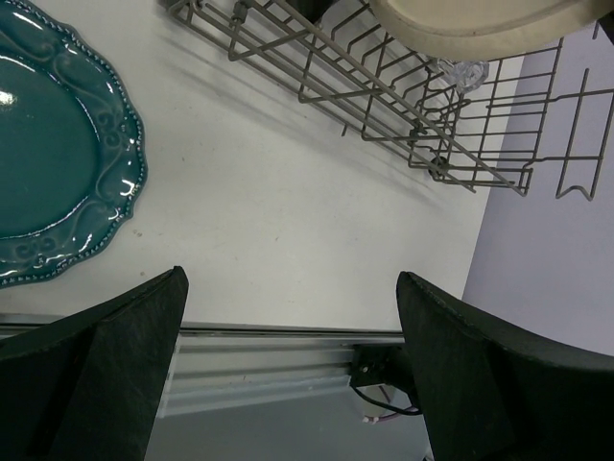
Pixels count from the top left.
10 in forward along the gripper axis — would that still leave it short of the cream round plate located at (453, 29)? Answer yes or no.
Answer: No.
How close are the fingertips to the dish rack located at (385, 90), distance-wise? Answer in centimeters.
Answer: 22.0
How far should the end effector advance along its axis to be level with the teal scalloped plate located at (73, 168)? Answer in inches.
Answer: 5.9
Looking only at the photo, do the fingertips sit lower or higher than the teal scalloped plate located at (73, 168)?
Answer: Lower.
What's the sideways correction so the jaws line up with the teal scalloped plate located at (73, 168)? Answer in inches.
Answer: left: 7.3
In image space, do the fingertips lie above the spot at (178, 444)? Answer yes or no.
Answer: Yes.
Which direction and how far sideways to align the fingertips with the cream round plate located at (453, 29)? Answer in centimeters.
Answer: right: 10.2
